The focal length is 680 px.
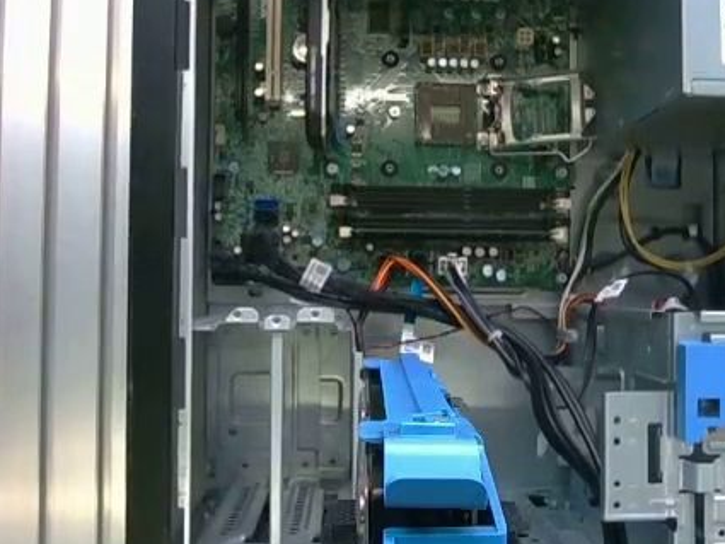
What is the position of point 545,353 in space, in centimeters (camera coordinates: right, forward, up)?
(11.8, 43.3, -5.3)

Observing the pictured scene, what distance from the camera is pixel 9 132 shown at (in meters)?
0.47

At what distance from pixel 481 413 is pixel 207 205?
23.7cm

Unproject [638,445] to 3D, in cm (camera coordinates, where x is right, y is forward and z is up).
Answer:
(13.0, 31.3, -8.2)

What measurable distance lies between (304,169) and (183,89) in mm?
158

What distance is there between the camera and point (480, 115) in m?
0.46

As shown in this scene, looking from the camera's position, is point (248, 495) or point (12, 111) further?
point (12, 111)

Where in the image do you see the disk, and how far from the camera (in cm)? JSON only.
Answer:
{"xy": [423, 451], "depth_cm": 12.4}

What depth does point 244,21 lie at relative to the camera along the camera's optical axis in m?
0.45

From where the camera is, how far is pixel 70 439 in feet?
1.53

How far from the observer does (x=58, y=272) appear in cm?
47.1

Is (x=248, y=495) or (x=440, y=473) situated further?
(x=248, y=495)

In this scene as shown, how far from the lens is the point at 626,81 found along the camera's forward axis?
38.8 centimetres

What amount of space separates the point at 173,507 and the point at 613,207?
34.4 centimetres

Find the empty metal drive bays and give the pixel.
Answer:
(268,451)

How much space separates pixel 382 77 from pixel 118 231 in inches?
8.34

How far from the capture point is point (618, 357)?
1.252 feet

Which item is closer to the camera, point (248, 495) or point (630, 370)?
point (630, 370)

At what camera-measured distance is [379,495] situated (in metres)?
0.13
